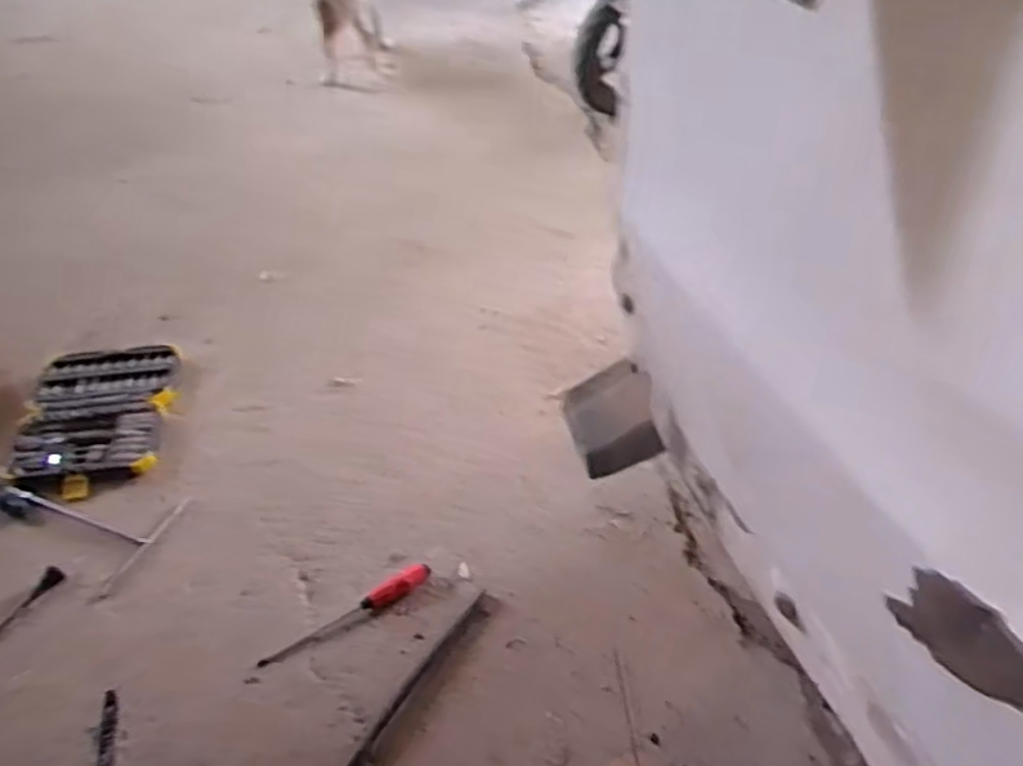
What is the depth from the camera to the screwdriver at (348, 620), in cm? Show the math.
Edges: (263, 667), (425, 564)
Real size across the view ~ 26.9 cm
Size in the image = sqrt((425 - 263)**2 + (667 - 564)**2) = 192 px
Focal length ~ 810 px
Depth = focal length * real size / size in the image = 810 * 26.9 / 192 = 113.5 cm
